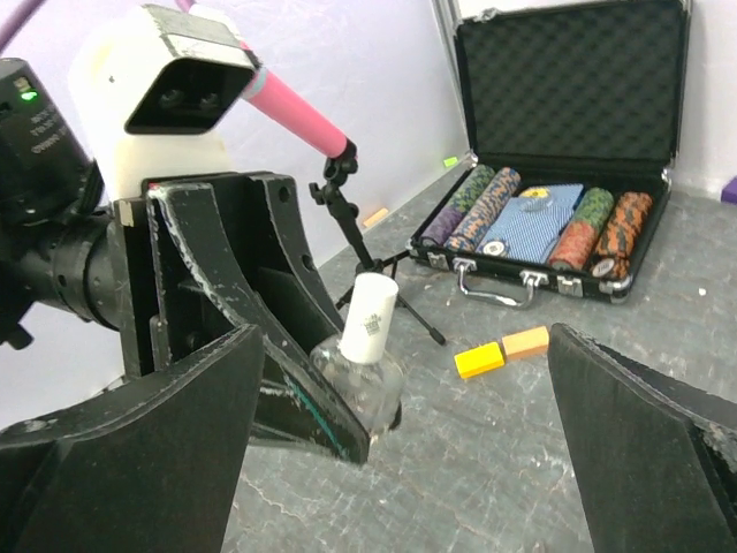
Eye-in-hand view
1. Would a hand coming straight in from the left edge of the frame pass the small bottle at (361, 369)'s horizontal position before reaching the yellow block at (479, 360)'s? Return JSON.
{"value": "yes"}
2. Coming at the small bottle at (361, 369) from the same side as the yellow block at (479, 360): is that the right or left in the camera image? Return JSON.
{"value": "right"}
